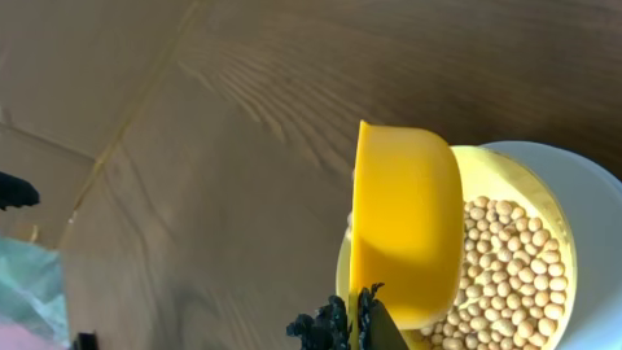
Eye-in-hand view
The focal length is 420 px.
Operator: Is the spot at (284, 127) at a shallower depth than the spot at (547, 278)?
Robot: no
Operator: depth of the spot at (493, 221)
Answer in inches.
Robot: about 8.5 in
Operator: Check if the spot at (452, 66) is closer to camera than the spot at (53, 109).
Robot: yes
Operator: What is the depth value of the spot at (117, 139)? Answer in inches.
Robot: about 34.4 in
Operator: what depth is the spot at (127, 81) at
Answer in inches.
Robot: about 33.1 in
